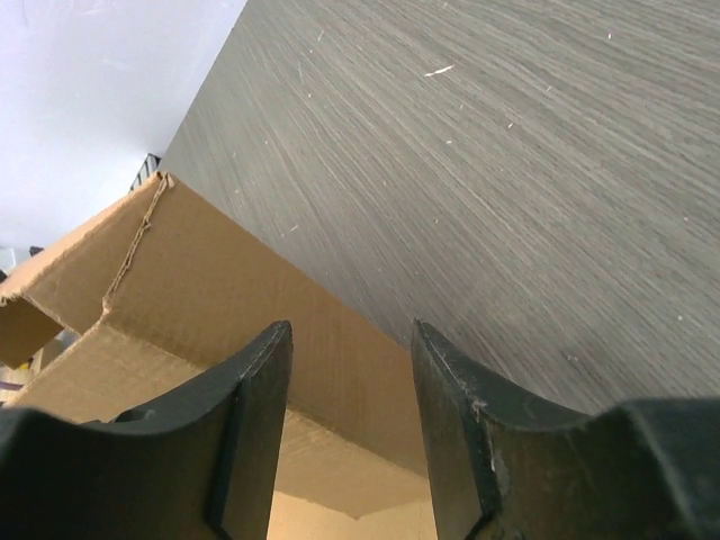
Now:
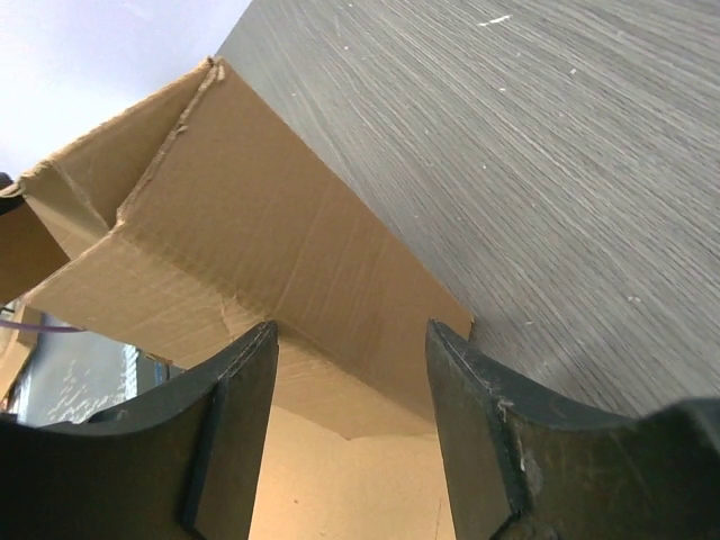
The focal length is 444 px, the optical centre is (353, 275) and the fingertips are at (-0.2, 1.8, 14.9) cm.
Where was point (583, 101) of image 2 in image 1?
[520, 156]
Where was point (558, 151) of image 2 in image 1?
[501, 206]
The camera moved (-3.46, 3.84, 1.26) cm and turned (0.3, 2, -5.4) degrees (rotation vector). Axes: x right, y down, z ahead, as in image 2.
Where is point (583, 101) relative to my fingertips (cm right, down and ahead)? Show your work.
In image 1: (520, 156)
Lens distortion: small
Corrected for the turn = (520, 156) rotated by (-0.3, -2, 5.4) degrees = (512, 175)
Parallax in y = 175 - 101 = 74 px
Pixels from centre = 175 - 275 = -100 px
Depth = (focal length * move down - pixels from centre * move ahead) / parallax = (444 * 3.84 - (-100) * 1.26) / 74 = (1704.96 - (-126)) / 74 = 1830.96 / 74 = 24.7 cm
Right of the camera ~ 12.9 cm
Down from the camera ~ -9.8 cm
From the fingertips = (right, down, depth) - fingertips = (12.9, -9.8, 24.7) - (-0.2, 1.8, 14.9) = (13.1, -11.6, 9.8) cm
Is that point where the fingertips would close? no
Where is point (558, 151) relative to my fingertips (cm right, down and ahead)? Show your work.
In image 1: (501, 206)
Lens distortion: small
Corrected for the turn = (501, 206) rotated by (-0.3, -2, 5.4) degrees = (490, 222)
Parallax in y = 222 - 151 = 71 px
Pixels from centre = 222 - 275 = -53 px
Depth = (focal length * move down - pixels from centre * move ahead) / parallax = (444 * 3.84 - (-53) * 1.26) / 71 = (1704.96 - (-66.78)) / 71 = 1771.74 / 71 = 25.0 cm
Right of the camera = (x - centre x) * depth / focal length = (558 - 353) * 25.0 / 444 = 11.5 cm
Down from the camera = (y - centre y) * depth / focal length = (151 - 275) * 25.0 / 444 = -7.0 cm
From the fingertips = (right, down, depth) - fingertips = (11.5, -7.0, 25.0) - (-0.2, 1.8, 14.9) = (11.7, -8.8, 10.1) cm
Is that point where the fingertips would close? no
